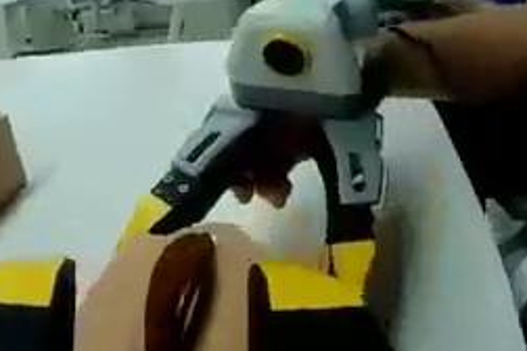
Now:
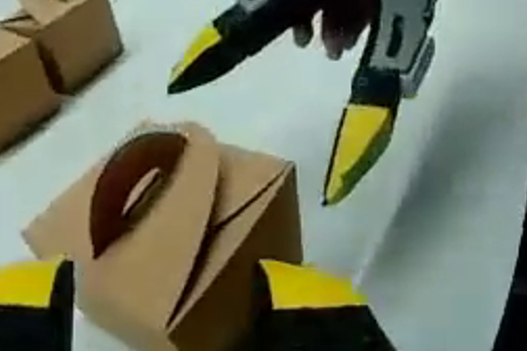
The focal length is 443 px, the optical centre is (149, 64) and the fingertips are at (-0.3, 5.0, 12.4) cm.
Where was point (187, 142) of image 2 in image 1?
[214, 245]
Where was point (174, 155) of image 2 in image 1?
[206, 264]
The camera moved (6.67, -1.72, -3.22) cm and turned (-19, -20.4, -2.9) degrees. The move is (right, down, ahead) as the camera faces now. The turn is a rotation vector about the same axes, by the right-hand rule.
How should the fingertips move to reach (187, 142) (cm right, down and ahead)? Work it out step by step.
Same point in image 1: (214, 245)
Lens distortion: large, but it mostly cancels out here
Corrected for the turn = (214, 245) rotated by (19, 20.4, 2.9) degrees = (374, 106)
Shift in x = 374 - 187 = 187 px
Pixels from centre = 374 - 149 = 225 px
Depth = (focal length * move right - pixels from centre * move ahead) / shift = (443 * 6.67 - 225 * (-3.22)) / 187 = (2954.81 - (-724.5)) / 187 = 3679.31 / 187 = 19.7 cm
Right of the camera = (x - centre x) * depth / focal length = (187 - 149) * 19.7 / 443 = 1.7 cm
Down from the camera = (y - centre y) * depth / focal length = (142 - 64) * 19.7 / 443 = 3.5 cm
Offset = (right, down, depth) - fingertips = (1.7, 3.5, 19.7) - (-0.3, 5.0, 12.4) = (2.0, -1.5, 7.3) cm
Would the fingertips close on that exact spot? no
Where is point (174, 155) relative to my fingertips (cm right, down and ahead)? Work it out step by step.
Same point in image 1: (206, 264)
Lens distortion: large, but it mostly cancels out here
Corrected for the turn = (206, 264) rotated by (19, 20.4, 2.9) degrees = (362, 122)
Shift in x = 362 - 174 = 188 px
Pixels from centre = 362 - 149 = 213 px
Depth = (focal length * move right - pixels from centre * move ahead) / shift = (443 * 6.67 - 213 * (-3.22)) / 188 = (2954.81 - (-685.86)) / 188 = 3640.67 / 188 = 19.4 cm
Right of the camera = (x - centre x) * depth / focal length = (174 - 149) * 19.4 / 443 = 1.1 cm
Down from the camera = (y - centre y) * depth / focal length = (155 - 64) * 19.4 / 443 = 4.0 cm
Offset = (right, down, depth) - fingertips = (1.1, 4.0, 19.4) - (-0.3, 5.0, 12.4) = (1.4, -1.0, 7.0) cm
Would the fingertips close on that exact spot? no
